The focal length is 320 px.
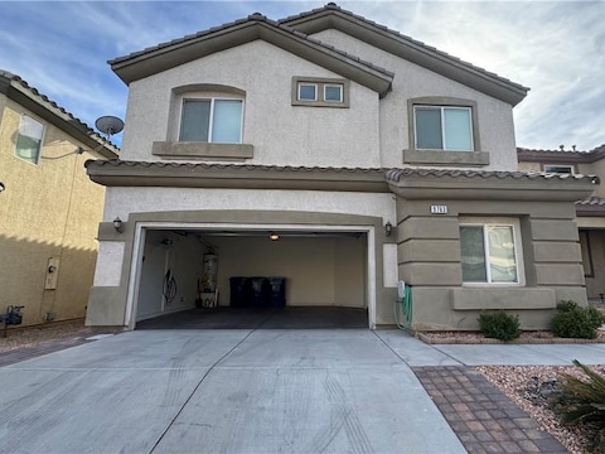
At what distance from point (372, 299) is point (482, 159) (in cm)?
497

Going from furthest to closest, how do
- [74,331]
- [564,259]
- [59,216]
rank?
[59,216], [74,331], [564,259]

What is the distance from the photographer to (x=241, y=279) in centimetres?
1396

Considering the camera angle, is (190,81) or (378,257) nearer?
(378,257)

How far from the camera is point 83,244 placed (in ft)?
37.0

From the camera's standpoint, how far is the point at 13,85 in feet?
27.7

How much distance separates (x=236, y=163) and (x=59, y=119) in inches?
214

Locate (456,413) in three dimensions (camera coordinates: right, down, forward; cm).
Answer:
(157, 187, 312)

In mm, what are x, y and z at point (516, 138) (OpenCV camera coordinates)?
(6326, -2619, 8946)

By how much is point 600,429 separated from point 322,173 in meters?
6.38

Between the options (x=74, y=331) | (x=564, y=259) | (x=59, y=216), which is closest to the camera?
(x=564, y=259)

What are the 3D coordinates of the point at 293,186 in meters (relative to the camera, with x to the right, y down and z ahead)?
(-0.18, -1.00, 7.97)

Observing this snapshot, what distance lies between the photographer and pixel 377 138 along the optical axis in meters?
8.51

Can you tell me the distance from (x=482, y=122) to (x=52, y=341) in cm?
1160

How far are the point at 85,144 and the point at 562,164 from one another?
20.3 metres

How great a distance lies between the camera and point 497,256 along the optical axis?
7057mm

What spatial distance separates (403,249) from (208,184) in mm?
4885

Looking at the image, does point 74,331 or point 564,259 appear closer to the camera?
point 564,259

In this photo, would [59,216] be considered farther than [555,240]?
Yes

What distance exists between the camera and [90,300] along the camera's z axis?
775cm

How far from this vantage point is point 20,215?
29.7 feet

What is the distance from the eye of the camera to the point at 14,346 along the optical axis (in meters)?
6.94

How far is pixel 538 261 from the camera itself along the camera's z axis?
6585 mm
